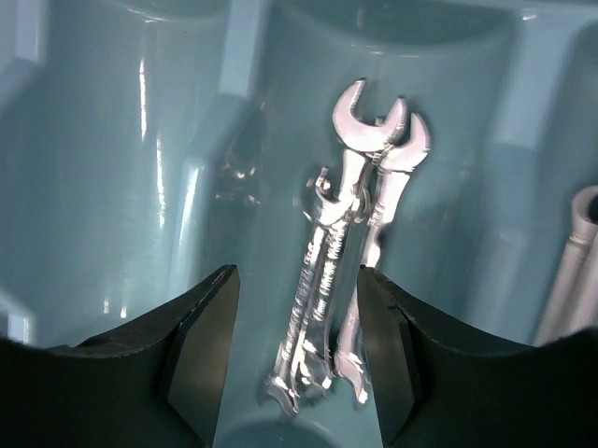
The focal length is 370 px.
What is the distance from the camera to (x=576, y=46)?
0.136m

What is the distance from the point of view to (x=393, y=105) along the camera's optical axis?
18.9 centimetres

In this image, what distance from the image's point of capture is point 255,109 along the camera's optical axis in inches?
6.90

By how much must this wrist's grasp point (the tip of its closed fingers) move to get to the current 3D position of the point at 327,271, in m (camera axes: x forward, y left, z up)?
(0.059, -0.018, -0.007)

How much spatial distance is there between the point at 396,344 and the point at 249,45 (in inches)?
5.49

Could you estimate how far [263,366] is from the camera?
236 millimetres

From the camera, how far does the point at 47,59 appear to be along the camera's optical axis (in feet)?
0.659

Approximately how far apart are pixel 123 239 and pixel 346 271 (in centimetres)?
14.7

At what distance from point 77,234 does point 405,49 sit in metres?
0.224

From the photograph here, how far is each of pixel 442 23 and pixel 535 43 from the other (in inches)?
1.52

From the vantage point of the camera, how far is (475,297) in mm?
139

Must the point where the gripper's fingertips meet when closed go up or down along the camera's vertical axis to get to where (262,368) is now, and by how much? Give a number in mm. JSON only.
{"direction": "down", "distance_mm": 73}

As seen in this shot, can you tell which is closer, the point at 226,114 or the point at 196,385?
the point at 196,385

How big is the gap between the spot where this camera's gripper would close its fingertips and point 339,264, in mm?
62

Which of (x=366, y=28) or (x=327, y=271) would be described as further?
(x=327, y=271)

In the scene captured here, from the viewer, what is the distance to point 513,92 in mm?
142

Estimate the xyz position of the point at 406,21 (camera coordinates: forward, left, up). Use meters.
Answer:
(0.163, -0.050, 0.090)

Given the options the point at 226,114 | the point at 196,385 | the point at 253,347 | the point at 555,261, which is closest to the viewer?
the point at 196,385

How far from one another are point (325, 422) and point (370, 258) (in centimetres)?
11.6

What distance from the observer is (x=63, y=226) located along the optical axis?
0.230 m

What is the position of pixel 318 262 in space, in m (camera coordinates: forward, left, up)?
(0.209, -0.013, -0.023)

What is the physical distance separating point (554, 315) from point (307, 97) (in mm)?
171

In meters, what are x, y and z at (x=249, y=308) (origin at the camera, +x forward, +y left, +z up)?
(0.218, 0.028, -0.051)

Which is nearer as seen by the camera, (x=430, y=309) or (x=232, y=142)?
(x=430, y=309)

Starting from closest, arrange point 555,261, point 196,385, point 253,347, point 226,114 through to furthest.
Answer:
point 196,385 < point 226,114 < point 555,261 < point 253,347

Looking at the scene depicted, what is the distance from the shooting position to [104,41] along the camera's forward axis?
0.212 m

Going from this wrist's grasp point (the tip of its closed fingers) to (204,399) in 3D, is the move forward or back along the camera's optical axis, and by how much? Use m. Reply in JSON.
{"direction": "back", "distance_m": 0.051}
